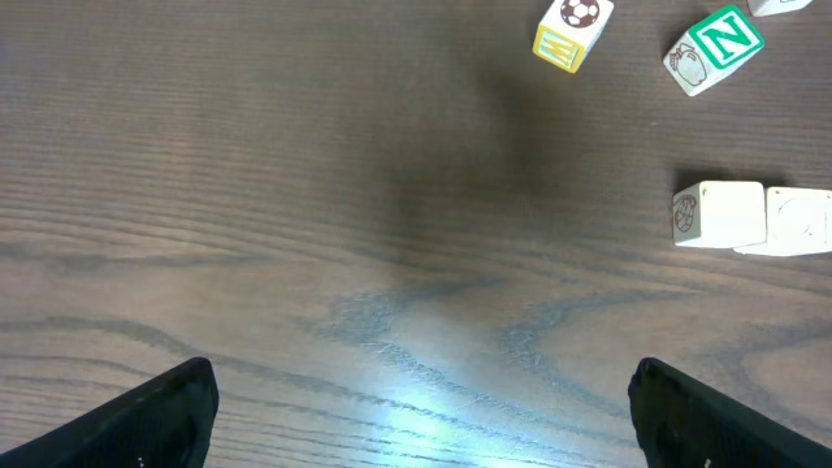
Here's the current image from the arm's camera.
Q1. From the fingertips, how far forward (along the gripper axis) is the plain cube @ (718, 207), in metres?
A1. 0.122 metres or so.

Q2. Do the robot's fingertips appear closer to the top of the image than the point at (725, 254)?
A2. No.

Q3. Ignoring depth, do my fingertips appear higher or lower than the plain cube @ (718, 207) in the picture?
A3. In the picture, the fingertips appear lower than the plain cube @ (718, 207).

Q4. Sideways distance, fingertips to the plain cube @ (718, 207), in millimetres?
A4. 149 millimetres right, roughly.

